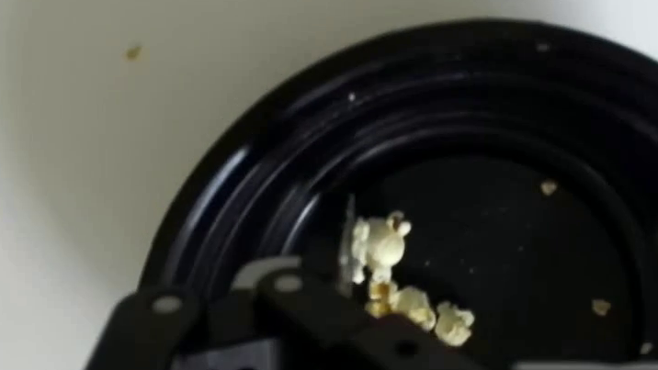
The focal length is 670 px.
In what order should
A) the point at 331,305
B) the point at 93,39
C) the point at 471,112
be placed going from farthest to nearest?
1. the point at 93,39
2. the point at 471,112
3. the point at 331,305

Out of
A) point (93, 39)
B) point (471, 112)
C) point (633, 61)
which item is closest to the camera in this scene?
point (633, 61)

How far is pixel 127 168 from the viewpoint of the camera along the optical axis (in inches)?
8.91

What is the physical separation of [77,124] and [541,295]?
0.524 feet

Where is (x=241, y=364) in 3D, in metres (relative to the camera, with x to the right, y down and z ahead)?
(-0.014, 0.030, 0.117)

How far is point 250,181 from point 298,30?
65 millimetres

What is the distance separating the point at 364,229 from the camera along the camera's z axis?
213 mm

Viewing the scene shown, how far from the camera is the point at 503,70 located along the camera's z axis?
0.550 ft

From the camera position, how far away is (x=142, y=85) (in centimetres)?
22.3

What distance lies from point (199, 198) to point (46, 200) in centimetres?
8.5

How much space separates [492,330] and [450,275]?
0.023 metres

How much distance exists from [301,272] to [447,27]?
0.076m

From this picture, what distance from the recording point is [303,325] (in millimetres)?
106

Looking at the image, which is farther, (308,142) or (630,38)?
(630,38)

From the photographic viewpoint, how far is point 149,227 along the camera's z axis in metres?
0.228

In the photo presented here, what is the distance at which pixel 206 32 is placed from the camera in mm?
219

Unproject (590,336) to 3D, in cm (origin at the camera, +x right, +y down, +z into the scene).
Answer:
(8.6, 5.0, 21.7)

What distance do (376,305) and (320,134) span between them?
0.067 meters

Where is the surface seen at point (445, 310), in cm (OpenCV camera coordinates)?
(3.8, 4.1, 21.7)

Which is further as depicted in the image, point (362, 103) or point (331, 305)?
point (362, 103)

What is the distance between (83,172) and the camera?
22.8 cm

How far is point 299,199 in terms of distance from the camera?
0.687 feet

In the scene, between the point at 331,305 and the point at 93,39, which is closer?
the point at 331,305
